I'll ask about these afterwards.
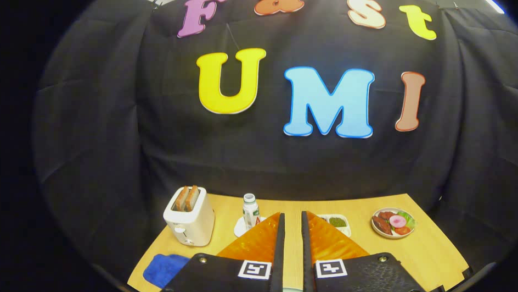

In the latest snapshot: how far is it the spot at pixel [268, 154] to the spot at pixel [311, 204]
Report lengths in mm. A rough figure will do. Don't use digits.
three hundred fifty-six millimetres

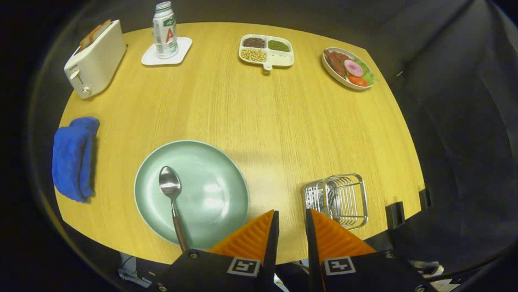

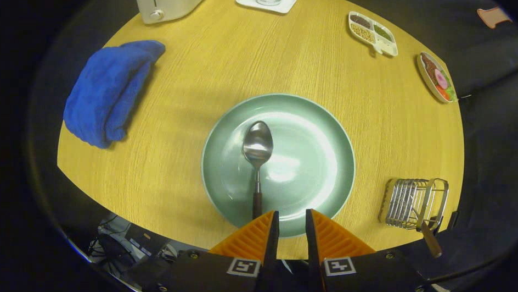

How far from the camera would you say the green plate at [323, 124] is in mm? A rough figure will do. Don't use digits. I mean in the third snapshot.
two hundred thirty-four millimetres

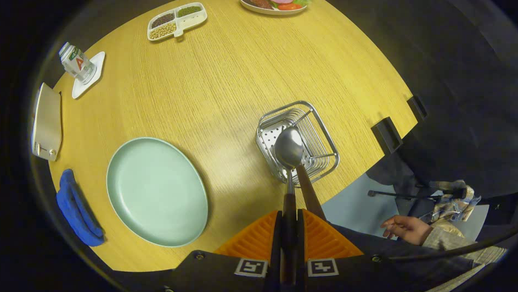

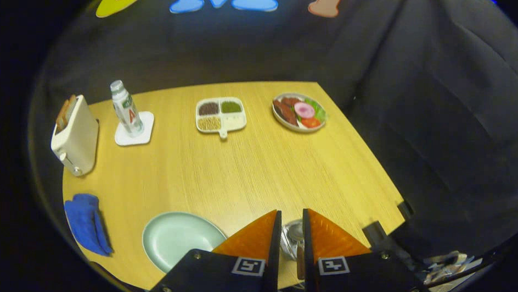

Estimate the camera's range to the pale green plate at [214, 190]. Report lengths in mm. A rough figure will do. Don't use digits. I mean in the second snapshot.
two hundred ninety-one millimetres

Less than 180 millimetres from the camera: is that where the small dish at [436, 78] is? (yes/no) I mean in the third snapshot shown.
no

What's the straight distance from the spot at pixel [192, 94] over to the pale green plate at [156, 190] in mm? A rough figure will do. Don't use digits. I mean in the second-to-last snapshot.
two hundred four millimetres

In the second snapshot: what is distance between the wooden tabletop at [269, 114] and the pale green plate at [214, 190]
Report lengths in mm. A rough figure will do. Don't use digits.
two hundred eighteen millimetres

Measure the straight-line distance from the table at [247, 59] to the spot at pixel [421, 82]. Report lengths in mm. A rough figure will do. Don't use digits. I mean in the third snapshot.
four hundred ninety-five millimetres

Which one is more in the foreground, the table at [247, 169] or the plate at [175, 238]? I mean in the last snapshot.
the plate

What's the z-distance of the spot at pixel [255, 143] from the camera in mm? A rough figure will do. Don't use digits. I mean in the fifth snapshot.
five hundred twenty-nine millimetres

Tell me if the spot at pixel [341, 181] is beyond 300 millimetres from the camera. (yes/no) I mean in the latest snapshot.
yes

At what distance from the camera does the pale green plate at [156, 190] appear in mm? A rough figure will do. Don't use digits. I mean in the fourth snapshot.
two hundred fifty-six millimetres

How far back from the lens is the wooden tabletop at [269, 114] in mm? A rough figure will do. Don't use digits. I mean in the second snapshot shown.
three hundred eighty-five millimetres

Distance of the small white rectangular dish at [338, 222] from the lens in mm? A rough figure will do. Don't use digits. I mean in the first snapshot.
six hundred nine millimetres

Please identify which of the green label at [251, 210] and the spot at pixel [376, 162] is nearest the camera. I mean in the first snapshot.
the green label at [251, 210]

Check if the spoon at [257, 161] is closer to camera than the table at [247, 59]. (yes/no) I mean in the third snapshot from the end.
yes

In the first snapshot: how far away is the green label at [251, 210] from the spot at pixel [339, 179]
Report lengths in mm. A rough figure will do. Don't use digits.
four hundred thirty-seven millimetres

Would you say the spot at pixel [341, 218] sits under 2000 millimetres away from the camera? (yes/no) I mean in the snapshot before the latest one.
yes

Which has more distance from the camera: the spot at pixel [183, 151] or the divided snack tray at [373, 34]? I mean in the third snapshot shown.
the divided snack tray at [373, 34]

